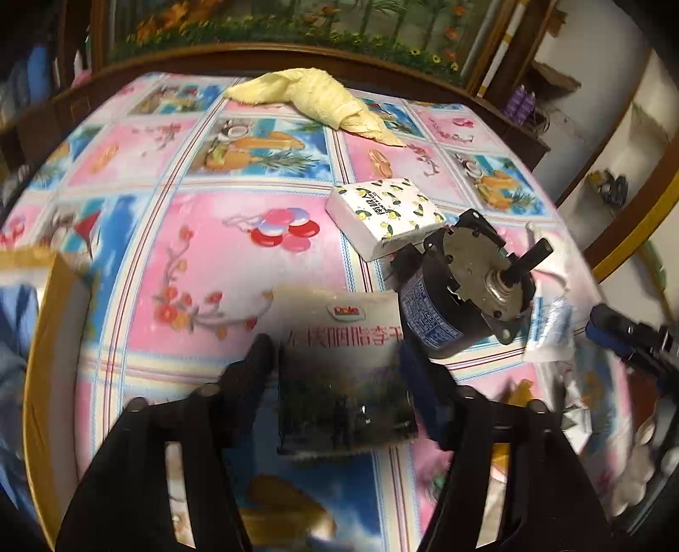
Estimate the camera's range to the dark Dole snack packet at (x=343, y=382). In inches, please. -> 4.2 inches
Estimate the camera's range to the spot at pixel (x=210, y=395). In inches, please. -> 2.8 inches
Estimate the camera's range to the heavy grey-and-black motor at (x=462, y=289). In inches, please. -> 4.0 inches
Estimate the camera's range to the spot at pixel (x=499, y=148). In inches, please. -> 13.3 inches
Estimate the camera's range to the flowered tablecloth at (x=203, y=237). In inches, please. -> 6.0 inches
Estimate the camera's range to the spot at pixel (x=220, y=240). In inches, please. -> 6.1 inches
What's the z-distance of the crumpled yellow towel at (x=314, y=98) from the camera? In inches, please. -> 9.7 inches
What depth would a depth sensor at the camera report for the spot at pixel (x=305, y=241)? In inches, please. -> 6.6 inches
